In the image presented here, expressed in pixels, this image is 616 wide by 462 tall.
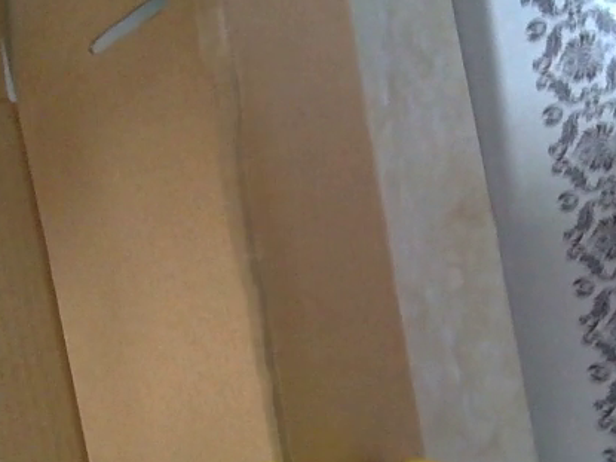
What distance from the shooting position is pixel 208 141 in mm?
146

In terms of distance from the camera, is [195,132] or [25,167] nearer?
[195,132]

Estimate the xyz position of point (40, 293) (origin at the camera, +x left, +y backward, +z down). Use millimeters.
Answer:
(92, -206, 22)

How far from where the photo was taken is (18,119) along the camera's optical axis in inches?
8.21

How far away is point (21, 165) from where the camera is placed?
207 mm

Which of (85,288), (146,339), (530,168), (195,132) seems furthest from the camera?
(530,168)

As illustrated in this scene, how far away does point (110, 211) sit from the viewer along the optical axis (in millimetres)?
178

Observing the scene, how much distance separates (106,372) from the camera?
0.189 metres

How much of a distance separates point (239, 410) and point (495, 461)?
0.278m

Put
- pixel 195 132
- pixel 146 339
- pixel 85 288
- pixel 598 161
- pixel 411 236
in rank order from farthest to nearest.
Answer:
pixel 598 161 > pixel 411 236 > pixel 85 288 > pixel 146 339 > pixel 195 132

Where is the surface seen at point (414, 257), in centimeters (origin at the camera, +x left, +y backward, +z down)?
(-6.4, -34.8, 1.6)

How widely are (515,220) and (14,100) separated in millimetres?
329

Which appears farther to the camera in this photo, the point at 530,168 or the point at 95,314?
the point at 530,168

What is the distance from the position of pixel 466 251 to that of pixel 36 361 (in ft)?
0.877

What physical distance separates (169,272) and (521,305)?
0.321m

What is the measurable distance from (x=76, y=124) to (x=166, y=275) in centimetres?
6.0

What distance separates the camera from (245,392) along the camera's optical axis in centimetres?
14.4

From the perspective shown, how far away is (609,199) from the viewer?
1.208 feet

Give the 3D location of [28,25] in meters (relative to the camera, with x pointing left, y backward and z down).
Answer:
(0.089, -0.197, -0.066)

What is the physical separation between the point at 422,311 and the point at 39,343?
0.700 feet

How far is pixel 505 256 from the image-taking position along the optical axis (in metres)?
0.417

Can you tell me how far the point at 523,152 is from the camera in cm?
41.2

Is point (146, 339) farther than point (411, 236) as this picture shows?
No
